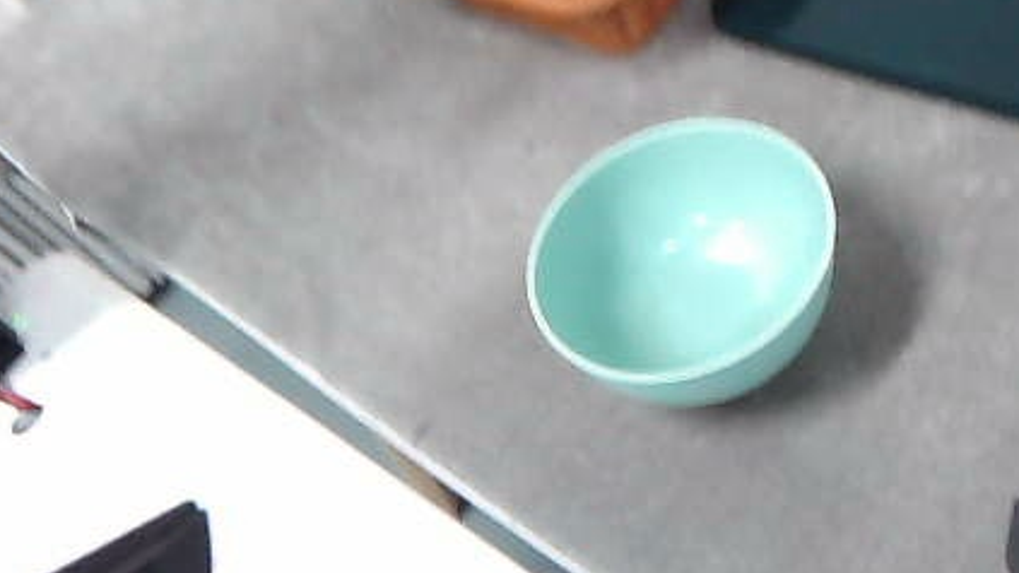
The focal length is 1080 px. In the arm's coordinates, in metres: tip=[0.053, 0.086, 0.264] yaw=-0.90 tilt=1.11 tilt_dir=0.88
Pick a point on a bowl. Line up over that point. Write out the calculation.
Bowl: pixel (680, 258)
Spot straight below the gripper: below the picture
Gap right in the picture ≈ -0.060 m
Gap up in the picture ≈ 0.244 m
Picture right, in the arm's axes = (cos(yaw), sin(yaw)) = (cos(-0.90), sin(-0.90)) = (0.622, -0.783)
Picture up, in the arm's axes = (-sin(yaw), cos(yaw)) = (0.783, 0.622)
Move = gap right × picture right + gap up × picture up = -0.060 × (0.622, -0.783) + 0.244 × (0.783, 0.622) = (0.154, 0.199) m
Target = tip + move = (0.053, 0.086) + (0.154, 0.199) = (0.207, 0.285) m
Distance to move = √(0.154² + 0.199²) = 0.252 m
Already lined up (within 0.02 m)? 0.252 ≥ 0.02, so no
